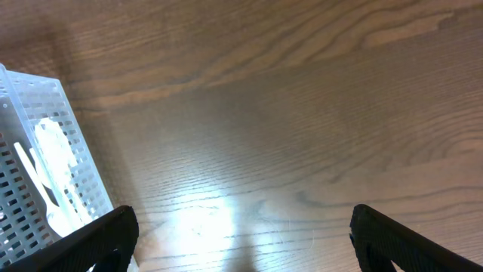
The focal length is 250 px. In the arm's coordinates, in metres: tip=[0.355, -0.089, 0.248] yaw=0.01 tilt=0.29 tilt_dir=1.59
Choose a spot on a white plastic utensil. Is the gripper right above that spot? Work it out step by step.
White plastic utensil: at (57, 220)
Where the gripper would land: (240, 134)
Gap right in the picture ≈ -0.276 m
Gap up in the picture ≈ -0.133 m
Picture right, in the arm's axes = (cos(yaw), sin(yaw)) = (cos(0.01), sin(0.01)) = (1.000, 0.010)
Picture up, in the arm's axes = (-sin(yaw), cos(yaw)) = (-0.010, 1.000)
Move = gap right * picture right + gap up * picture up = -0.276 * (1.000, 0.010) + (-0.133) * (-0.010, 1.000) = (-0.275, -0.136) m
New position = tip + move = (0.355, -0.089) + (-0.275, -0.136) = (0.080, -0.225) m
Length of the move = sqrt((-0.275)^2 + (-0.136)^2) = 0.307 m
Lined up (within 0.02 m)? 0.307 >= 0.02, so no
